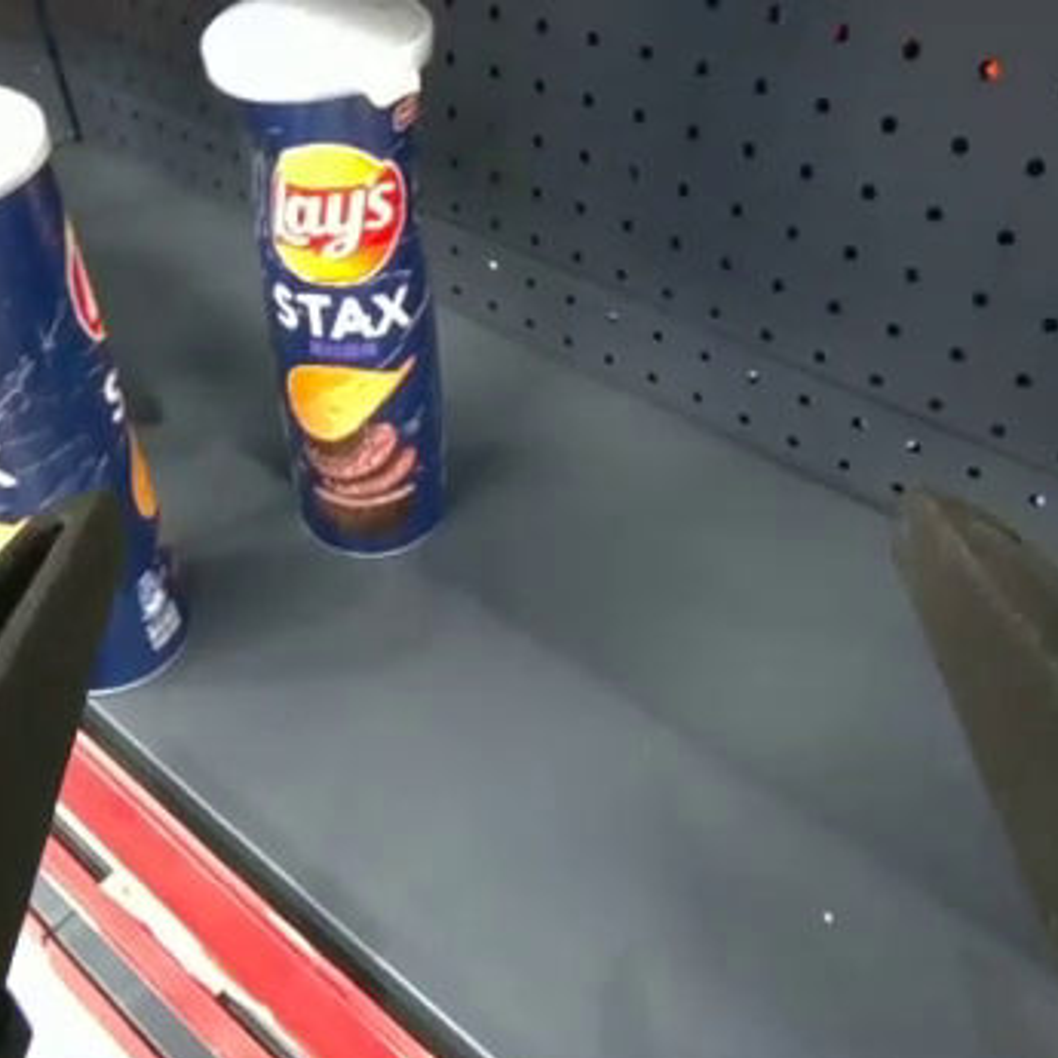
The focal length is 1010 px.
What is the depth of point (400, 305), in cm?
33.4
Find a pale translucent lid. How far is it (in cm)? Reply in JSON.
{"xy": [292, 50], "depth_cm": 28.0}
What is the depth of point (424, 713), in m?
0.375
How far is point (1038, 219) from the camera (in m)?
0.332
